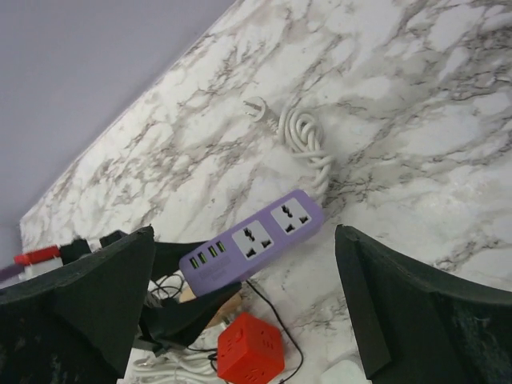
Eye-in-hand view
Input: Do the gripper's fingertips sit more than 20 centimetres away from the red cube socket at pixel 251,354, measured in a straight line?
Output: Yes.
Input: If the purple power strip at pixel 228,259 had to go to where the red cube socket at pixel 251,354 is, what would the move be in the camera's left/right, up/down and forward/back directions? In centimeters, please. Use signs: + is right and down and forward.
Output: (2.3, 11.5, 3.6)
